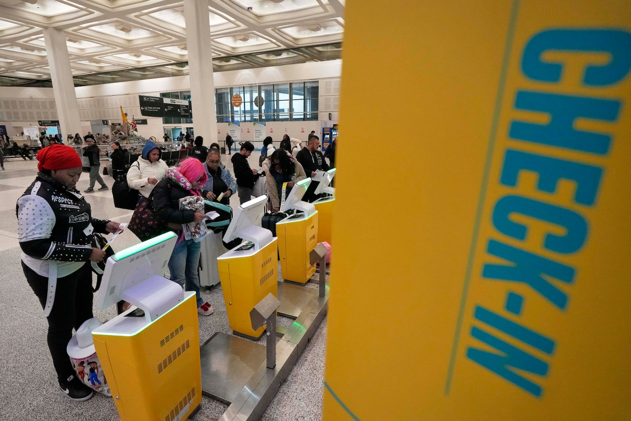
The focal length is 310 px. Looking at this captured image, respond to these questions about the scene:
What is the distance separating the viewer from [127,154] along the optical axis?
7.91 metres

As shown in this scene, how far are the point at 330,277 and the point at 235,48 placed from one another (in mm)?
21341

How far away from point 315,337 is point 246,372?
2.36 ft

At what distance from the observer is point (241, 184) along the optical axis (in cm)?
454

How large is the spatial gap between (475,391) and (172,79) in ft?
85.5

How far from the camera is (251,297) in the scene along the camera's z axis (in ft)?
8.37

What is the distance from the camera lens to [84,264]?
2014 mm

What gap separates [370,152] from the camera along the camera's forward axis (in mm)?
630

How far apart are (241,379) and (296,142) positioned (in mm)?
5593

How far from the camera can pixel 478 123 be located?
0.49 meters

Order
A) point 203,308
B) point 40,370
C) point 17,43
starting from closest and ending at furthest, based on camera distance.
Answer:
point 40,370, point 203,308, point 17,43

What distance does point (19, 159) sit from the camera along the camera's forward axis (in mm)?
17859

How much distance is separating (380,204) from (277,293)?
2.93 m

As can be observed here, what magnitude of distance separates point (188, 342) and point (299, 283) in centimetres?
201

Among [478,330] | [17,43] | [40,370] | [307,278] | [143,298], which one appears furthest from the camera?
[17,43]

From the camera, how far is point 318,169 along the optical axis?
214 inches

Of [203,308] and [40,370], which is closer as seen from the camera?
[40,370]

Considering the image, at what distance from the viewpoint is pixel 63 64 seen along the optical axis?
15.0 meters

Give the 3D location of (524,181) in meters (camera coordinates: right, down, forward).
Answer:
(0.32, -0.04, 0.47)

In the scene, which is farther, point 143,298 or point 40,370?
point 40,370

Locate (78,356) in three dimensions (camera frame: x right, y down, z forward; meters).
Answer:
(-1.48, 0.91, 1.91)

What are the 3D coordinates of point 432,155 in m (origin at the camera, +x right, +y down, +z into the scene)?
(0.21, -0.10, 0.55)

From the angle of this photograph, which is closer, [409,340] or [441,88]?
[441,88]
